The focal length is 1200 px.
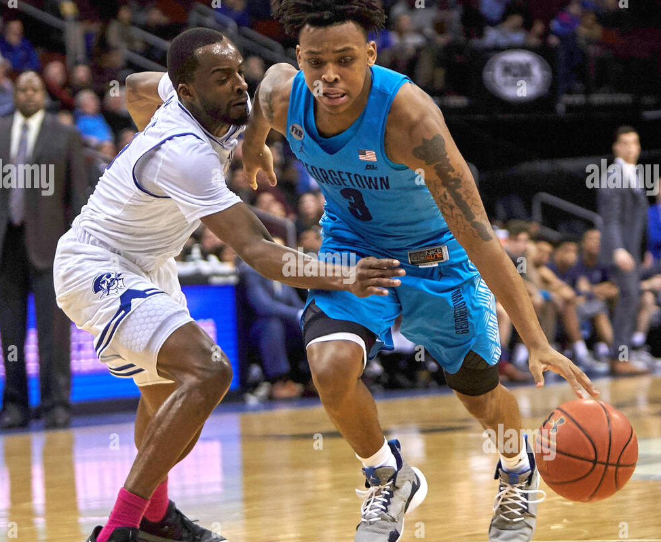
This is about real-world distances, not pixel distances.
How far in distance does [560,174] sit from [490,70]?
2.23 metres

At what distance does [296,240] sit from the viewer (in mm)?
11507

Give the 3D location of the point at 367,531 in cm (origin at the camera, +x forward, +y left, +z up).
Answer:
(416, -13, -90)

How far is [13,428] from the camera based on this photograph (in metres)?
8.95

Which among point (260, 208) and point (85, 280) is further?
point (260, 208)

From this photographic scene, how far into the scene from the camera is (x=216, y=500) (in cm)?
557

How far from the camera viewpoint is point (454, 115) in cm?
1655

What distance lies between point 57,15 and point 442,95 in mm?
5043

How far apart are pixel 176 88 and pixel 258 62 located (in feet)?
34.7

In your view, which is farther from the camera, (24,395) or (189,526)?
(24,395)

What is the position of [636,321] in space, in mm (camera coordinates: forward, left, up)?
(13290, -3381, -558)

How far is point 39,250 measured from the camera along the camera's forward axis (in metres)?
8.99

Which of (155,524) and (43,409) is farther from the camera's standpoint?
(43,409)

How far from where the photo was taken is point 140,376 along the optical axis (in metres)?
4.19

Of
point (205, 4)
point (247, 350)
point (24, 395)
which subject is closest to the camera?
point (24, 395)

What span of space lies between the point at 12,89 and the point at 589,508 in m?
9.67

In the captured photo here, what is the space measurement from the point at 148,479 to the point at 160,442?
126mm

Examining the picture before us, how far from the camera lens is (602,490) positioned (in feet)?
13.5

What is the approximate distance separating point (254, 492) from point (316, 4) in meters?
2.61

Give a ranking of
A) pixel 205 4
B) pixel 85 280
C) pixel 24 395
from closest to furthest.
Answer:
pixel 85 280 → pixel 24 395 → pixel 205 4

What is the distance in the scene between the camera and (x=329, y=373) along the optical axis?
4.11m

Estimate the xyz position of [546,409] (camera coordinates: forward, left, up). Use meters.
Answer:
(8.75, -1.57, -1.01)

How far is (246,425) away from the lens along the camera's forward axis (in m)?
8.90
